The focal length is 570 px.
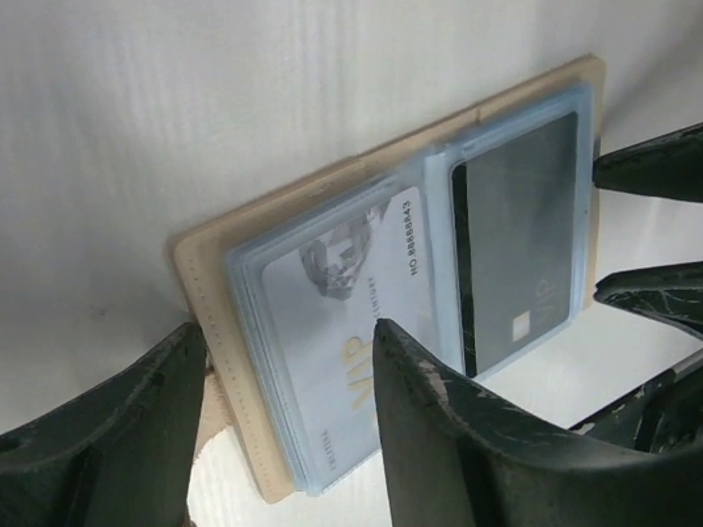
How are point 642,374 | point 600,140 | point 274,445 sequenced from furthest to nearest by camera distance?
point 642,374 > point 600,140 > point 274,445

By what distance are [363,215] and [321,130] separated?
0.026m

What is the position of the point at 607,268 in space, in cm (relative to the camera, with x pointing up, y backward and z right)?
(-0.2, -26.4, 11.3)

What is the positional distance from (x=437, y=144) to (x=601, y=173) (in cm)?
7.3

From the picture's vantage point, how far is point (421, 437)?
0.295 feet

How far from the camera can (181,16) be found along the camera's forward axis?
0.117m

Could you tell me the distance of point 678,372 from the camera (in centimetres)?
36.1

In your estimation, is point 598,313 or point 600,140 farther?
point 598,313

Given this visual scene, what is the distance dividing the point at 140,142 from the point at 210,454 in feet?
0.315

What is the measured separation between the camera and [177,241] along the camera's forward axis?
13.5 cm

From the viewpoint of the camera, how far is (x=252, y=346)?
0.156 meters

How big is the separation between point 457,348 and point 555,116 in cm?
8.4

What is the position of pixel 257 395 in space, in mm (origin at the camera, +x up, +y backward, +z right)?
(-39, -168, -29)

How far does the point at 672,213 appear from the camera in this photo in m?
0.280

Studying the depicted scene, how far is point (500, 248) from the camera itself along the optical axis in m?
0.197

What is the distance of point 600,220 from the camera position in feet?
0.807

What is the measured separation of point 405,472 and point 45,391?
8.7cm

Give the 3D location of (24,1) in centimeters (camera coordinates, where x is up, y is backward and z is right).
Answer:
(4.9, -9.9, -6.1)

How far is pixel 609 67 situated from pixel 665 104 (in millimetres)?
47

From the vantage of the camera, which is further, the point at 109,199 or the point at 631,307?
the point at 631,307

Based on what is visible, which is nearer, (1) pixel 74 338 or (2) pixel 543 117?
(1) pixel 74 338

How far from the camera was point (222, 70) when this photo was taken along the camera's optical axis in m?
0.126

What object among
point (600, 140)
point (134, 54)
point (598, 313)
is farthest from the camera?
point (598, 313)
